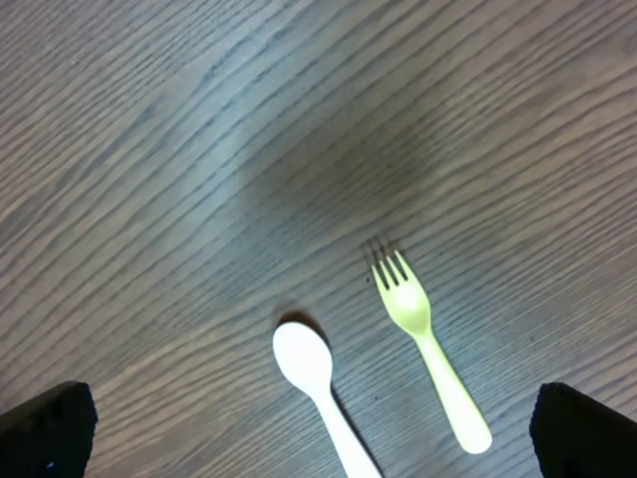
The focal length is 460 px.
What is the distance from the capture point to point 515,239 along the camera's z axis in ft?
0.914

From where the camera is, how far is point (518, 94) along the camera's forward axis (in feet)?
0.840

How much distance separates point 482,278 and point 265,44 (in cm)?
18.6

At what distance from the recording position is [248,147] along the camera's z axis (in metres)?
0.260

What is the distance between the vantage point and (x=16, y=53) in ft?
0.796

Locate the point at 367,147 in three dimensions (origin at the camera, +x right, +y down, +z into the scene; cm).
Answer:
(2.7, -5.2, 26.1)

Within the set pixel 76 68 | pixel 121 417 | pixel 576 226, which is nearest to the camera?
pixel 76 68

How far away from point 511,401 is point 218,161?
245 millimetres

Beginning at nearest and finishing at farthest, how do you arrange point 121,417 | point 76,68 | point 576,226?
point 76,68, point 576,226, point 121,417

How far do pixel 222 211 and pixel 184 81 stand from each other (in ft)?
0.244

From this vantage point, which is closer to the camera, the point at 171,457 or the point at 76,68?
the point at 76,68

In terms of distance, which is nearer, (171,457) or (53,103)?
(53,103)

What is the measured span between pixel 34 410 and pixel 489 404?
0.296 metres

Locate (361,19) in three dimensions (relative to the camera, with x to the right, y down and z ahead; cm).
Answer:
(2.3, -11.6, 24.3)

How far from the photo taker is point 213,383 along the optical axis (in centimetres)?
30.1

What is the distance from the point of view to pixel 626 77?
0.837ft

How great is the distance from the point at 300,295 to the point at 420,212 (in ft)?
0.287

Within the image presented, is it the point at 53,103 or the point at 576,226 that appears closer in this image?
the point at 53,103

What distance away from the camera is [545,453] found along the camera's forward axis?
3.56 inches

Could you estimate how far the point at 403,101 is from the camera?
0.837 feet

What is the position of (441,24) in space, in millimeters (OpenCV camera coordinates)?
(65, -113, 245)

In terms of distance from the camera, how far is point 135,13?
0.785 feet

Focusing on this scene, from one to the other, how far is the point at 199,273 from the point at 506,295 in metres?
0.190
